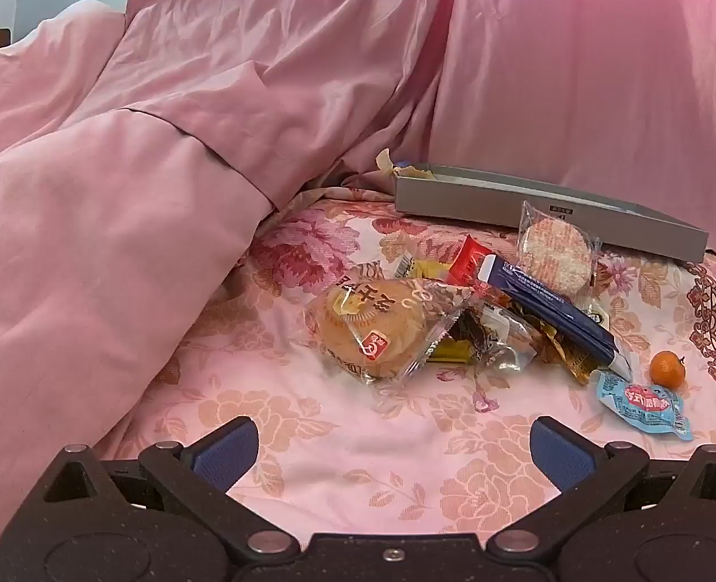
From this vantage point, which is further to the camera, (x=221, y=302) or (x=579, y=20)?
(x=579, y=20)

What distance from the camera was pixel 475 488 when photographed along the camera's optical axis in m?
0.213

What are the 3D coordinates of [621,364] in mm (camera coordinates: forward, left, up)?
(294, -216, -58)

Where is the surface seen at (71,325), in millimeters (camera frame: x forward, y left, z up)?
(191, 158, -16)

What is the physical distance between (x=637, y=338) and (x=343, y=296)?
0.281 meters

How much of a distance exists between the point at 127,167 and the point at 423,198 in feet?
0.885

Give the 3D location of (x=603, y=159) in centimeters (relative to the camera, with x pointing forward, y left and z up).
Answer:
(56.3, -38.3, 21.6)

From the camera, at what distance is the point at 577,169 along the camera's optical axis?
0.579m

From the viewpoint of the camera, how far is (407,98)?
1.873ft

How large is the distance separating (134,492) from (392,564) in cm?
6.4

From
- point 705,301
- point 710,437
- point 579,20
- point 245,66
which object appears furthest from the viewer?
point 579,20

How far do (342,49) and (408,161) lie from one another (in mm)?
198

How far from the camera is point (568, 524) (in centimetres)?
5.7

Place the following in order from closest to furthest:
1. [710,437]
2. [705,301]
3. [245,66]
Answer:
1. [710,437]
2. [705,301]
3. [245,66]

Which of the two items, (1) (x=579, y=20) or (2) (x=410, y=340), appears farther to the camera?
(1) (x=579, y=20)

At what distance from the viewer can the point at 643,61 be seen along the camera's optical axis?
49.7cm

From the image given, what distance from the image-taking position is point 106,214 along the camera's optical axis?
9.22 inches

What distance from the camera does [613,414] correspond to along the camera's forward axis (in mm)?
257

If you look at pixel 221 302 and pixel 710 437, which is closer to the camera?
pixel 710 437

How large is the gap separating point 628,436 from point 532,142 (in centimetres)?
47.4

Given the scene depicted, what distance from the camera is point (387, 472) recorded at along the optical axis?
22.0 cm

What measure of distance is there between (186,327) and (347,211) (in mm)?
213

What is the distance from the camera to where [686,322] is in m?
0.336
